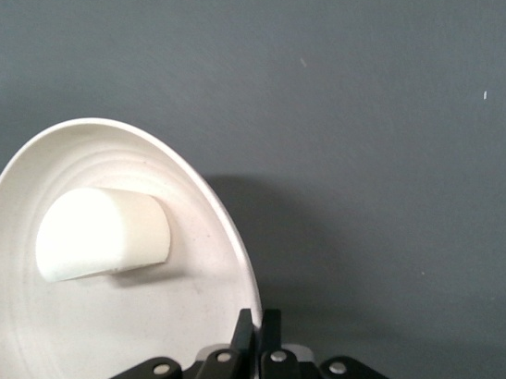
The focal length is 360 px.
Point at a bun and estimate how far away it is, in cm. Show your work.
Position in the image: (102, 234)
Edge pixels: (93, 187), (107, 271)
Span in pixels = √((107 - 93)² + (271 - 187)²) = 85 px
Real span ≈ 3.6 cm
Depth = focal length × real span / span in pixels = 360 × 3.6 / 85 = 15.2 cm
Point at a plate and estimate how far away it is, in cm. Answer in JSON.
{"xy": [34, 355], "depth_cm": 19.7}
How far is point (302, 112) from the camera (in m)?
0.228
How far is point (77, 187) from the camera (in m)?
0.185
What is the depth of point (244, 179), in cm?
24.0
